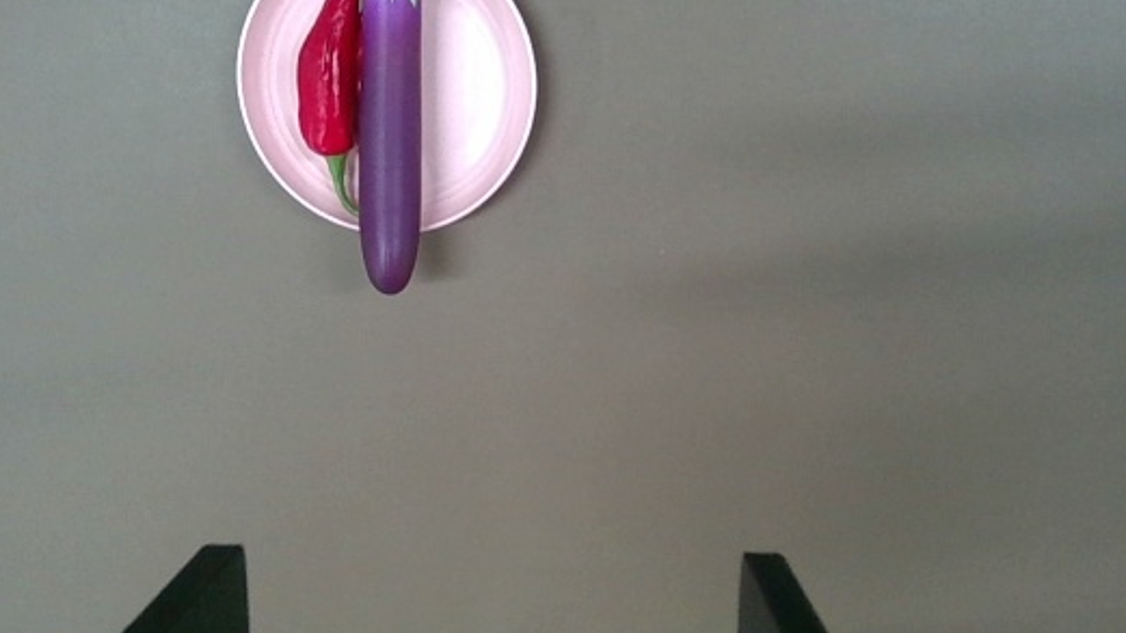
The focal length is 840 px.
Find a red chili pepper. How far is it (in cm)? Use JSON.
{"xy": [327, 72], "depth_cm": 52.8}
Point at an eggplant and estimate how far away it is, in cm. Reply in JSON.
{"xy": [390, 98], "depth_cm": 51.6}
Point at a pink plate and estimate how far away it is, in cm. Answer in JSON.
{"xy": [480, 59], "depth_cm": 56.0}
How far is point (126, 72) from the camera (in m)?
0.576
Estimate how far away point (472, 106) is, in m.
0.568
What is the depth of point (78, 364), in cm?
63.5
